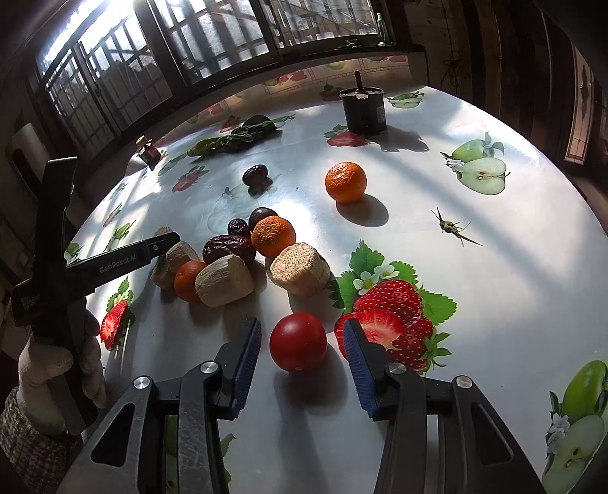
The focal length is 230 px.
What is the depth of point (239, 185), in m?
0.264
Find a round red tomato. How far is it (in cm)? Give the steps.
Position in the image: (298, 346)
Edge pixels: (269, 344), (327, 340)
Size in the image = √((327 - 269)² + (344 - 340)²) = 58 px
Real size ≈ 2.8 cm
Depth = focal length × real size / size in the image = 230 × 2.8 / 58 = 11.1 cm
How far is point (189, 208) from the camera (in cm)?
26.9
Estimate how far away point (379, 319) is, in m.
0.124
